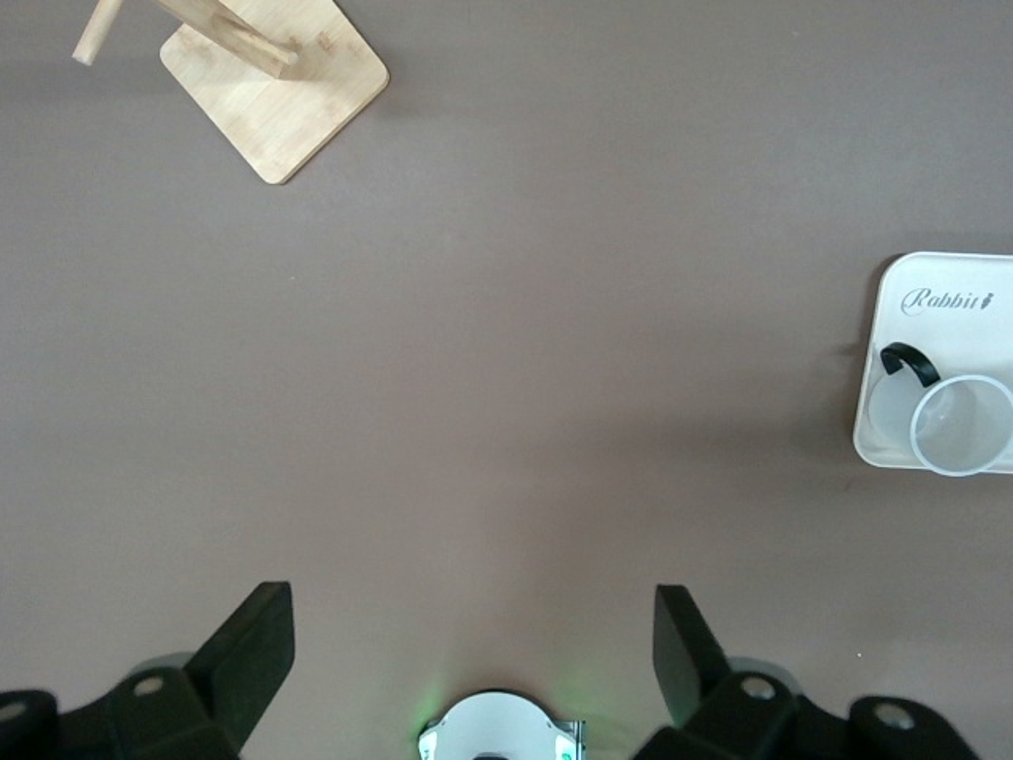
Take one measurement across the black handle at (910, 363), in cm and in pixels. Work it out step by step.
Physical span ≈ 5.6 cm
Endpoints: (880, 352), (938, 374)
Apparent span = sqrt((938 - 880)^2 + (374 - 352)^2) = 62 px
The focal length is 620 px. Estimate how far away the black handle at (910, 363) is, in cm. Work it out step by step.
Distance from the camera = focal length * physical span / apparent span = 620 * 5.6 / 62 = 56.0 cm
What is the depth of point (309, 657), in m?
0.727
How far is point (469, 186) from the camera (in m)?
0.601
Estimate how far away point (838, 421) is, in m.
0.641
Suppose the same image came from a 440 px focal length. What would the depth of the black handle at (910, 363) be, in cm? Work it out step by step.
Distance from the camera = focal length * physical span / apparent span = 440 * 5.6 / 62 = 39.7 cm
